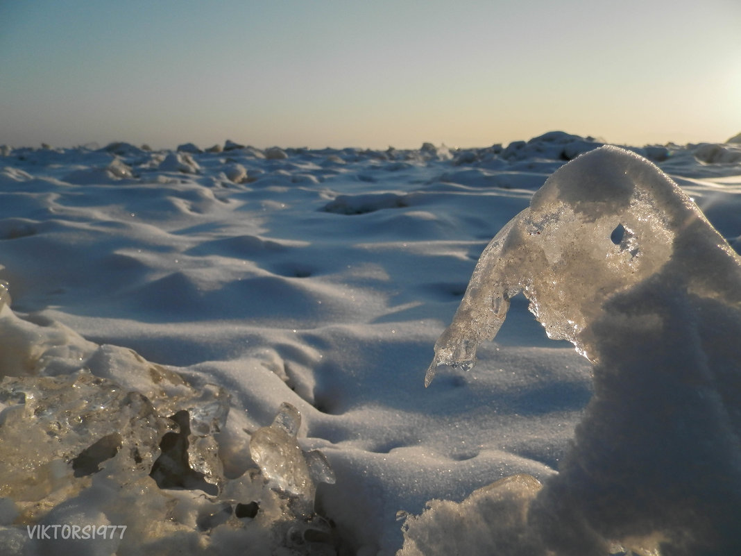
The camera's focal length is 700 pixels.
How much distance separates the camera from the ice chunk near <290, 459>? Roughly is fine. Reply in plain English. -> Looks like 26 in.
For a two-finger grasp, how wide is the ice chunk near <290, 459>? Roughly is fine. Reply in plain English. -> Something like 2 in.
